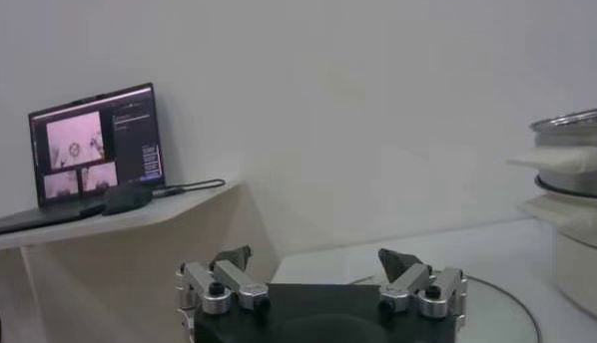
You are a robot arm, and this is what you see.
closer: pixel 502,318 or pixel 388,109:
pixel 502,318
far object pixel 61,323 vs pixel 506,111:
pixel 61,323
pixel 502,318 distance from pixel 61,323 (inches):
43.9
camera-to-pixel 589,34 distance (inches):
24.2
camera-to-pixel 431,58 distance (inches):
26.7
camera-to-pixel 499,11 distance (inches):
25.3
